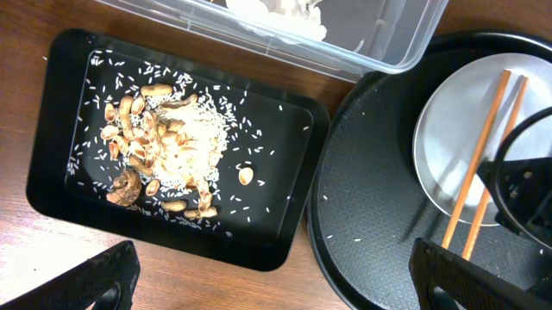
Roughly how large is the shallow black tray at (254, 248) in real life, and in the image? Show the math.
Actual size ≈ 27.5 cm
Opposite edges: (39, 116), (309, 186)
Size in the image = √((309 − 39)² + (186 − 116)²) = 279 px
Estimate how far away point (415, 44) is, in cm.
20.9
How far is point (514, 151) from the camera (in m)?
0.319
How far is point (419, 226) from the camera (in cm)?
33.4
